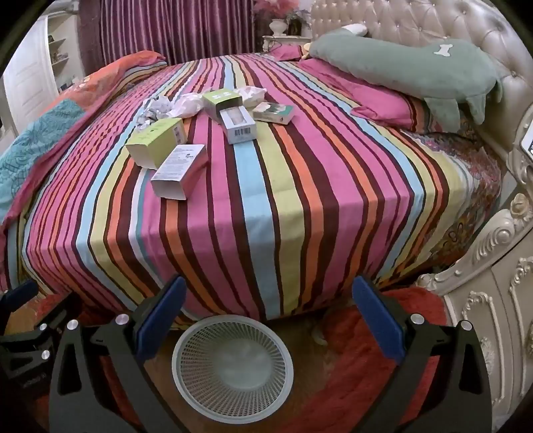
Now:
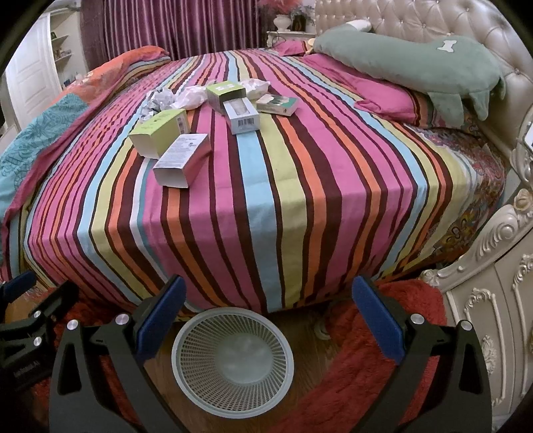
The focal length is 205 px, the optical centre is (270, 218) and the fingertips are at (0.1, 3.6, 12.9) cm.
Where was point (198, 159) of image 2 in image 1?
[196, 170]
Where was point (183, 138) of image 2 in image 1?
[180, 149]
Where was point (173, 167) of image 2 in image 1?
[170, 179]
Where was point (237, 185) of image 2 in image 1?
[235, 196]
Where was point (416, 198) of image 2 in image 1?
[412, 205]
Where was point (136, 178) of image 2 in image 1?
[134, 188]
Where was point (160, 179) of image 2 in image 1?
[157, 191]
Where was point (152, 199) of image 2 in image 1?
[151, 210]
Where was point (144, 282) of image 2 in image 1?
[143, 291]
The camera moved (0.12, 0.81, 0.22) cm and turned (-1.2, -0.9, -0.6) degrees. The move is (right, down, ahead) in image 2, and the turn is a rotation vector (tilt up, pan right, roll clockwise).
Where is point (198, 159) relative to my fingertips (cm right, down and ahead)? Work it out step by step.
Match in image 1: (196, 170)
Lens distortion: small
Corrected for the turn = (196, 170) rotated by (1.2, 0.9, 0.6) degrees = (200, 165)
Disparity in y = 165 - 159 = 6 px, too small to triangulate
Depth by eye ≈ 24.0 cm
Right of the camera ≈ -9.1 cm
Down from the camera ≈ -7.5 cm
From the fingertips = (right, down, depth) - fingertips = (-9.1, -7.5, 24.0) - (0.1, 3.6, 12.9) = (-9.2, -11.1, 11.1) cm
Would closing now pinch that exact spot? no
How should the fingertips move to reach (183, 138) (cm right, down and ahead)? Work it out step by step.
Match in image 1: (180, 149)
Lens distortion: too large to triangulate
Depth by eye ≈ 24.8 cm
Right of the camera ≈ -12.1 cm
Down from the camera ≈ -11.0 cm
From the fingertips = (right, down, depth) - fingertips = (-12.1, -11.0, 24.8) - (0.1, 3.6, 12.9) = (-12.2, -14.6, 11.9) cm
Would closing now pinch that exact spot? no
